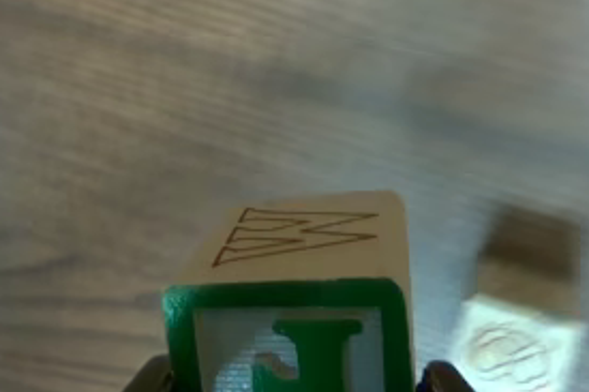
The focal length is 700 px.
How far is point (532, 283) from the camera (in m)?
0.211
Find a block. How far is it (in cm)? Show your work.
Pixel: (290, 300)
Edge pixels: (170, 351), (410, 338)
Apparent size = sqrt((410 - 170)**2 + (351 - 338)**2) = 240 px
Actual size ~ 2.9 cm
Distance from the camera = focal length * actual size / apparent size = 700 * 2.9 / 240 = 8.5 cm
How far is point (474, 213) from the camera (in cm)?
21.5
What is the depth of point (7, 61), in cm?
25.9
